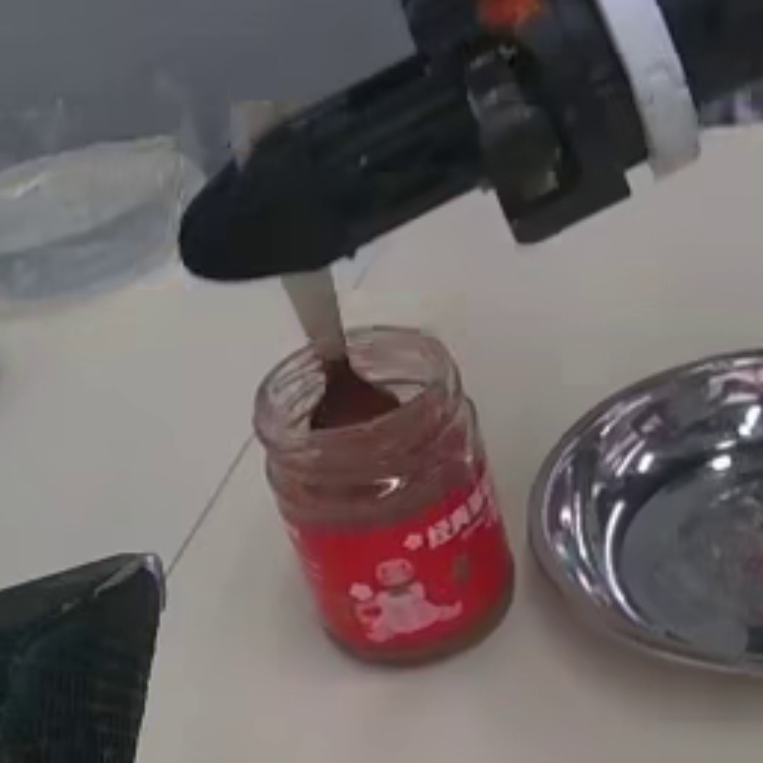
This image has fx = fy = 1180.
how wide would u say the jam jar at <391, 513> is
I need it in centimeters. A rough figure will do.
approximately 5 cm
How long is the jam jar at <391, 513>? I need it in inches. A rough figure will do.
approximately 4 in
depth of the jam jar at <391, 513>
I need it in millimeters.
approximately 290 mm
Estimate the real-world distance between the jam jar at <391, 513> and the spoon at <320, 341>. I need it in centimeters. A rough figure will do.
approximately 5 cm
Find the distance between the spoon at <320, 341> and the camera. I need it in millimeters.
approximately 297 mm
